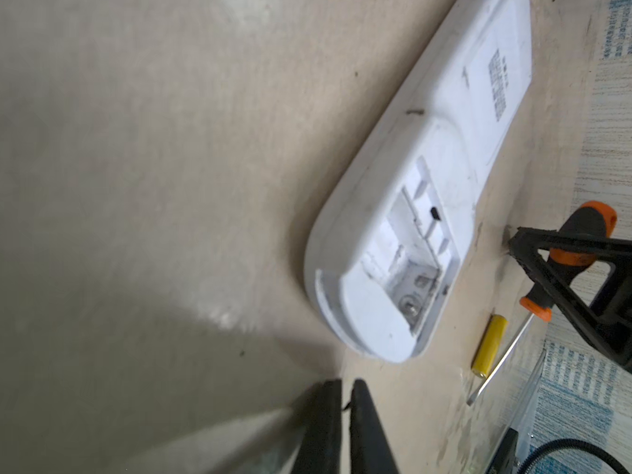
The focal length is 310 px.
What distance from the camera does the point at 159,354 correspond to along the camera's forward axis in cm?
6.2

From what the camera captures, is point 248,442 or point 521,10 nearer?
point 248,442

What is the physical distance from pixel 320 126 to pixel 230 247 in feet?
0.111

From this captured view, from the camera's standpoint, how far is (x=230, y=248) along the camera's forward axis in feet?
0.219

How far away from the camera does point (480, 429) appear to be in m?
0.264

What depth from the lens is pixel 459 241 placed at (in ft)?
0.333

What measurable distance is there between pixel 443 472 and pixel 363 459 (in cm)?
18.7

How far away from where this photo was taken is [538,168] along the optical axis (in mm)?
245

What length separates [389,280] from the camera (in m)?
0.090

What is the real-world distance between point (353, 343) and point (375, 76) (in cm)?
6.9

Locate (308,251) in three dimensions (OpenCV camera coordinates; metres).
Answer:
(-0.002, 0.003, 0.075)

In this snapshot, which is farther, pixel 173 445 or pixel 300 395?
pixel 300 395

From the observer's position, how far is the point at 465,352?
193mm

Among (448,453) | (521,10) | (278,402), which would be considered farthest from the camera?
(448,453)

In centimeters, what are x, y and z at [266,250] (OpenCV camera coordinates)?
(-1.1, 0.3, 7.3)

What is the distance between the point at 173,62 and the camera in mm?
52

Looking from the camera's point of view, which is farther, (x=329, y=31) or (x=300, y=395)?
(x=300, y=395)

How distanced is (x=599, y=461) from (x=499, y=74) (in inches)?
26.63

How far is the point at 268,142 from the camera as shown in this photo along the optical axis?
0.219ft

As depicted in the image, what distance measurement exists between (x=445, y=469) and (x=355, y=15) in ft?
0.812

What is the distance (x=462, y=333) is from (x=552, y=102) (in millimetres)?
206

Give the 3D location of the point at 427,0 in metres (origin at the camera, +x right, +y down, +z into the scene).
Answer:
(0.037, -0.072, 0.095)

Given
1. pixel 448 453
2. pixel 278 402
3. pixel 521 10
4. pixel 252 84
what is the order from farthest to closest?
pixel 448 453, pixel 521 10, pixel 278 402, pixel 252 84
